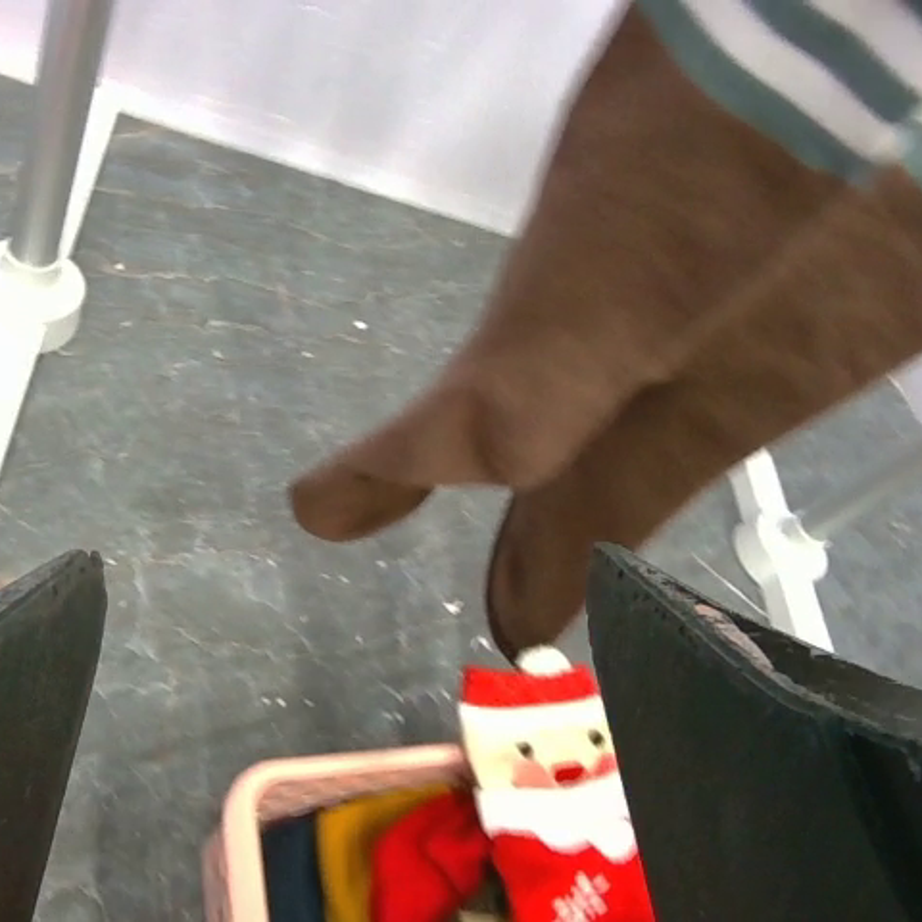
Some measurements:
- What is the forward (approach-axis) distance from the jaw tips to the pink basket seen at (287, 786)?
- roughly 0.6 in
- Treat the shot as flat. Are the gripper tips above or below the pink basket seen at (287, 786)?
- above
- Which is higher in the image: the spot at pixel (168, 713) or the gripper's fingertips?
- the gripper's fingertips
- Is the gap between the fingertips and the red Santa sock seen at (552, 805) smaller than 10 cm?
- no
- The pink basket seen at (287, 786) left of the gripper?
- yes
